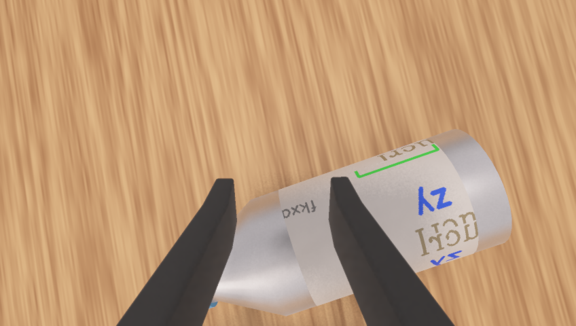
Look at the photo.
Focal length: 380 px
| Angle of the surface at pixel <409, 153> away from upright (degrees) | 32° |
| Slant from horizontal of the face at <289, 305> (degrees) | 48° |
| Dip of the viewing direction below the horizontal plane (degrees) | 84° |
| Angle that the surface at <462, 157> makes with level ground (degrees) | 33° |
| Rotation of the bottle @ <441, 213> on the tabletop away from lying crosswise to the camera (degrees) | 19° |
